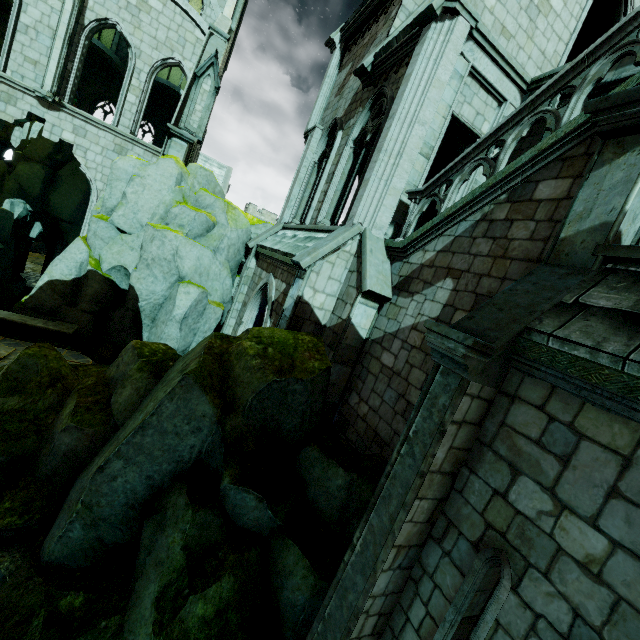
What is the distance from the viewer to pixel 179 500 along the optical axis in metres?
4.82

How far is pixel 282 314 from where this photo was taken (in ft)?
28.0

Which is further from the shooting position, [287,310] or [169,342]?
[169,342]

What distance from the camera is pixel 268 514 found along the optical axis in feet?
16.7

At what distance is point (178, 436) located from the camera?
16.7ft

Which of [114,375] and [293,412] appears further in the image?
[114,375]

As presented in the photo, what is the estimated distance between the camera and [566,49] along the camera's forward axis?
356 inches

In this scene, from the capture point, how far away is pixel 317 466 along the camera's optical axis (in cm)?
571

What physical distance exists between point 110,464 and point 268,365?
2.84 m

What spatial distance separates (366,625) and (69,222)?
33.8 metres

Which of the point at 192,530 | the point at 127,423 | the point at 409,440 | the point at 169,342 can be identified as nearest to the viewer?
the point at 409,440

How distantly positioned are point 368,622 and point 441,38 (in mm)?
11085

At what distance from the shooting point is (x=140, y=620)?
412 cm

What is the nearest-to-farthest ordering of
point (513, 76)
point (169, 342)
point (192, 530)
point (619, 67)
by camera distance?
point (192, 530)
point (619, 67)
point (513, 76)
point (169, 342)

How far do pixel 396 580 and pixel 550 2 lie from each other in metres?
13.5

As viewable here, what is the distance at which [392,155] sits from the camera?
7789mm

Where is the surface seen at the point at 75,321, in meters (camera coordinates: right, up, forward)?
(-9.69, -0.06, 12.69)

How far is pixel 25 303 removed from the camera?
12344mm

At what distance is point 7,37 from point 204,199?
459 inches

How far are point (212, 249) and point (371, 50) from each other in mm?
9303

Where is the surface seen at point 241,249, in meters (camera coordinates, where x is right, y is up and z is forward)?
(-3.45, 3.09, 14.05)

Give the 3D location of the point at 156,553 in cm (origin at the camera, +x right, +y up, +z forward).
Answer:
(-234, -335, 459)

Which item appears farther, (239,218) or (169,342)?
(239,218)
